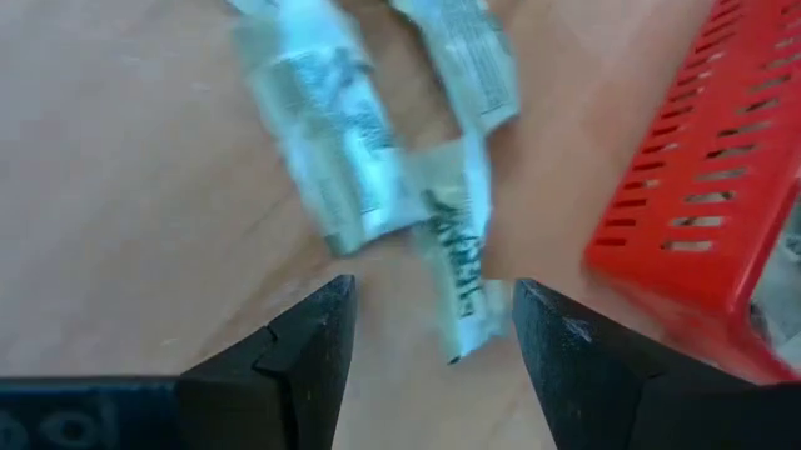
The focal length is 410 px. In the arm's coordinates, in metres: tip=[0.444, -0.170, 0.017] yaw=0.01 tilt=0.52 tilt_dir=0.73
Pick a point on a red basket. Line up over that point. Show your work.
Red basket: at (680, 249)
Going straight down, the gripper lands at: (423, 293)
Offset right in the picture: about 0.054 m
Offset up in the picture: about 0.013 m
Picture right, in the arm's axes = (cos(yaw), sin(yaw)) = (cos(0.01), sin(0.01)) = (1.000, 0.010)
Picture up, in the arm's axes = (-sin(yaw), cos(yaw)) = (-0.010, 1.000)
Move = offset right * picture right + offset up * picture up = 0.054 * (1.000, 0.010) + 0.013 * (-0.010, 1.000) = (0.054, 0.014) m
Target = tip + move = (0.444, -0.170) + (0.054, 0.014) = (0.498, -0.156) m
Distance to move = sqrt(0.054^2 + 0.014^2) = 0.056 m
Lined up to begin with (within 0.02 m)? 0.056 >= 0.02, so no
